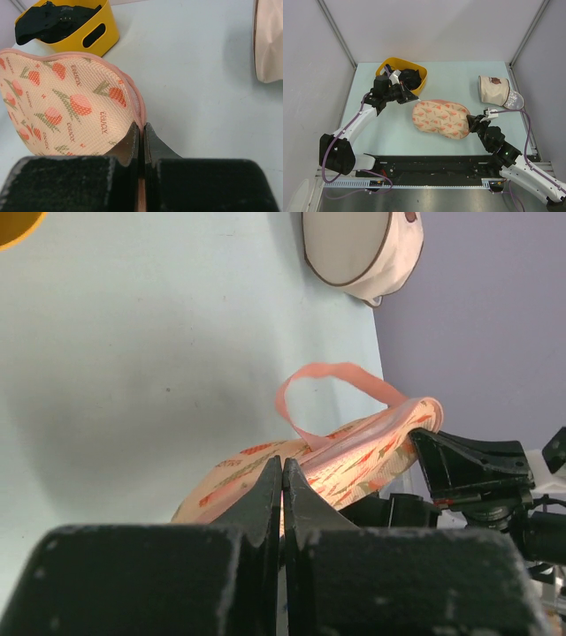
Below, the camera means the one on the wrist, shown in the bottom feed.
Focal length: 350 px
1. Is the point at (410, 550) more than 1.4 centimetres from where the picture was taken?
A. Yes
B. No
A.
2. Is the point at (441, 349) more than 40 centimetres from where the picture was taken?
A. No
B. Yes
B.
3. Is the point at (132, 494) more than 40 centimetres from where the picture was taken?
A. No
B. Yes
A.
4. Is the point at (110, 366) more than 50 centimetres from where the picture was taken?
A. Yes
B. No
B.
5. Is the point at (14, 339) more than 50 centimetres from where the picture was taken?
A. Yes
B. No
B.
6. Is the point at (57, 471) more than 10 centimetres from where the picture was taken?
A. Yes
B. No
A.
